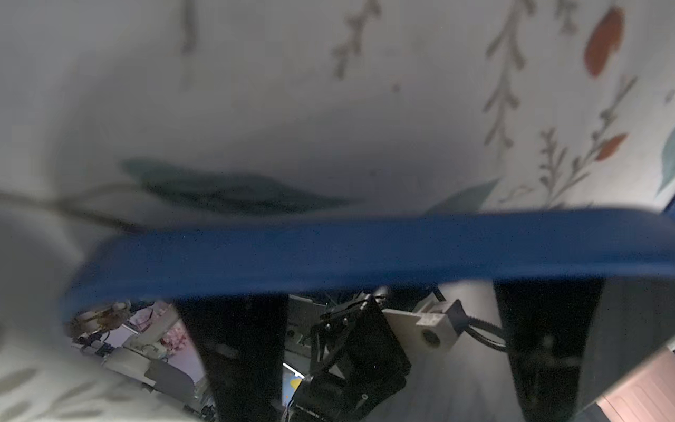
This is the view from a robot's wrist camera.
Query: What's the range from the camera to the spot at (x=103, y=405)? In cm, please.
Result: About 6.8 cm.
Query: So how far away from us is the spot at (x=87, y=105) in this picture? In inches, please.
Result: About 1.5 in.
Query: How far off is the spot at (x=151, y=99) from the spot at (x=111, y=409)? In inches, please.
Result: About 2.3 in.
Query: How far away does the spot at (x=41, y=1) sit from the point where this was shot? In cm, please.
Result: About 3.3 cm.
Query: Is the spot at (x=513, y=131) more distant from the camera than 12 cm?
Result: No.
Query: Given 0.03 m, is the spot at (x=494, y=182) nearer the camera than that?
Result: No.
